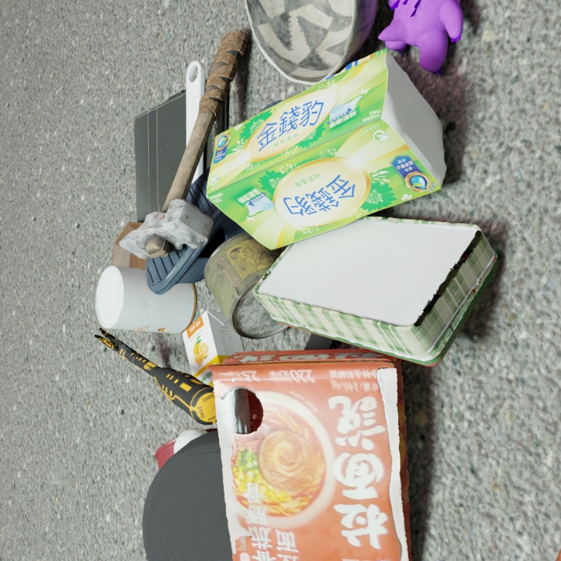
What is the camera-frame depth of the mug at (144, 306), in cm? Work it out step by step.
Edges: (95, 296), (196, 303)
Real size across the view ≈ 13.1 cm
Size in the image = sqrt((196 - 95)^2 + (303 - 296)^2) = 101 px
Focal length ≈ 710 px
Distance = focal length * real size / size in the image = 710 * 13.1 / 101 = 92.1 cm
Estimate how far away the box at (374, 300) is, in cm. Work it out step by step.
Edges: (282, 251), (473, 305)
Real size across the view ≈ 17.3 cm
Size in the image = sqrt((473 - 282)^2 + (305 - 251)^2) = 198 px
Distance = focal length * real size / size in the image = 710 * 17.3 / 198 = 62.0 cm
